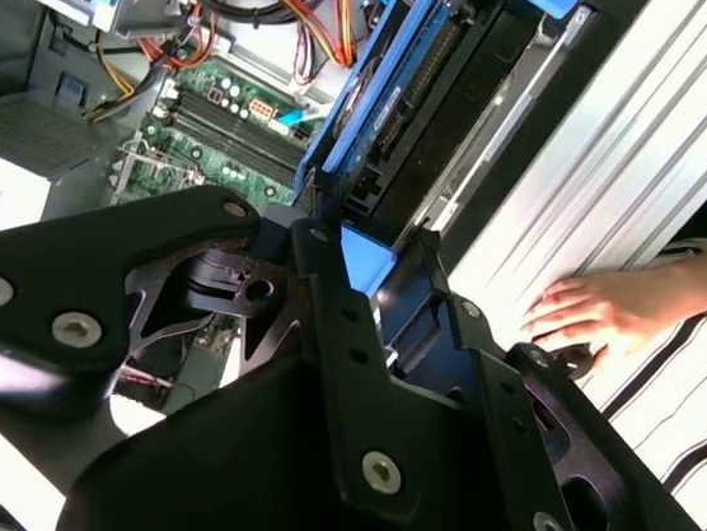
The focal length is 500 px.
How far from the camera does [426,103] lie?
0.437 feet

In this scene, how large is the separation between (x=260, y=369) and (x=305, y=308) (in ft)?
0.05

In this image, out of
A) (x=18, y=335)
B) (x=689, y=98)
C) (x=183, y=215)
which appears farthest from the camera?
(x=689, y=98)

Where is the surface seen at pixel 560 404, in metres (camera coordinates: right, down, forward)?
(0.044, 0.030, 0.109)

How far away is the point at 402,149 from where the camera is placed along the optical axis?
13.7 cm

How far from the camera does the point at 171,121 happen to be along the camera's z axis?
1.440 feet

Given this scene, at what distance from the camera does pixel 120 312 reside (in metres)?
0.07

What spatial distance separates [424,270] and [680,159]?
18.72 inches

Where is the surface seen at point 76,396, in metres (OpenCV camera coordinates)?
(-0.035, 0.017, 0.063)

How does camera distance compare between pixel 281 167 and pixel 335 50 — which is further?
pixel 281 167

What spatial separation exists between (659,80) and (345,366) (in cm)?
50.7

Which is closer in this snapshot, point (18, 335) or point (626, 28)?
point (18, 335)

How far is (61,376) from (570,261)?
1.805 ft

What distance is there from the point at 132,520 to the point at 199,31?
43.1 cm

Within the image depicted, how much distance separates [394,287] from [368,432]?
79 millimetres

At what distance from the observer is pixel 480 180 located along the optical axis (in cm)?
31.8

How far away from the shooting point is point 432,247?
0.15m

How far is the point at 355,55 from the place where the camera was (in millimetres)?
400

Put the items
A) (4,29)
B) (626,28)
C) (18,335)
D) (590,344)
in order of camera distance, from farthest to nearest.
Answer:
(590,344)
(4,29)
(626,28)
(18,335)

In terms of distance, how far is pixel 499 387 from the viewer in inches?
3.68

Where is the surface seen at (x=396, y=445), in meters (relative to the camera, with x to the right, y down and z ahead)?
(0.006, 0.025, 0.070)

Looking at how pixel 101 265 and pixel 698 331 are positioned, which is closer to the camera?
pixel 101 265

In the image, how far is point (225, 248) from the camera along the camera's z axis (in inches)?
4.15
